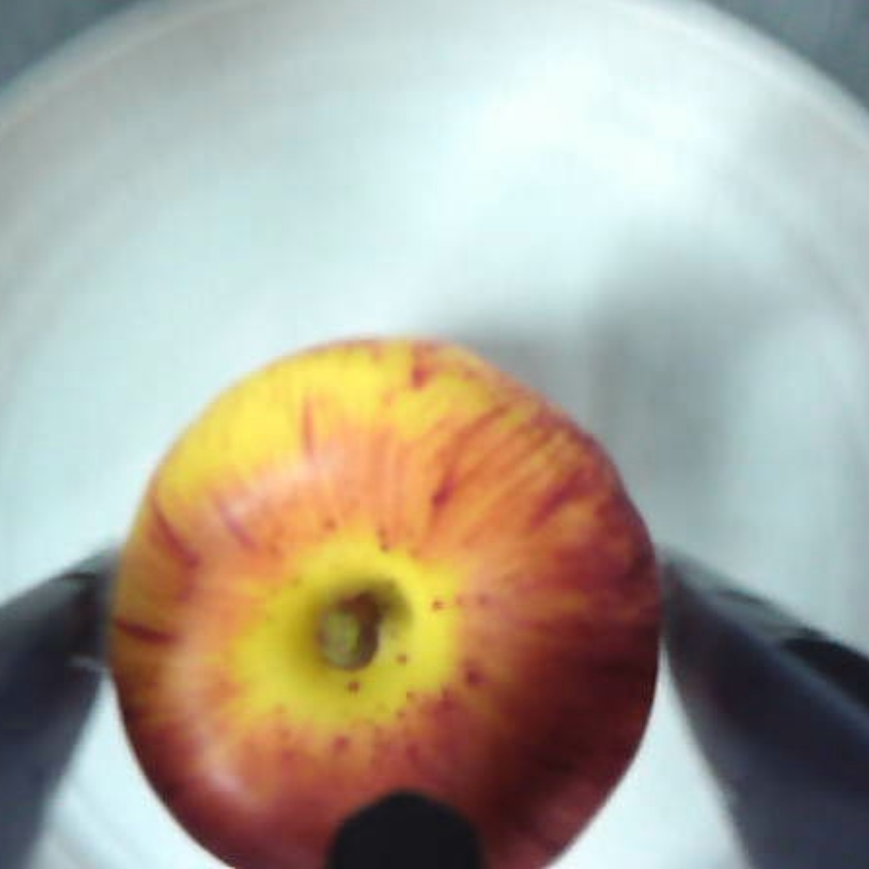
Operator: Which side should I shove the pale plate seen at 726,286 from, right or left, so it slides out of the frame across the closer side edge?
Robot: left
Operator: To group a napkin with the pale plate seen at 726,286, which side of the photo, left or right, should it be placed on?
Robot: right
